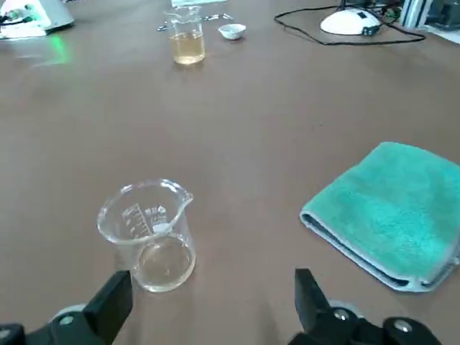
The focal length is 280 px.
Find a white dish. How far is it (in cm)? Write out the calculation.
Pixel: (232, 31)
Edges: (220, 31), (244, 31)
Span in the image = 244 − 220 = 24 px
True span ≈ 5.9 cm
Distance from the camera = focal length × true span ÷ span in the image = 280 × 5.9 ÷ 24 = 68.8 cm
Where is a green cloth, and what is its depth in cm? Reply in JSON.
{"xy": [392, 208], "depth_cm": 24.8}
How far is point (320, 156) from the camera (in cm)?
33.1
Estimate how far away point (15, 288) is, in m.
0.231
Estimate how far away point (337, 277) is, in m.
0.218
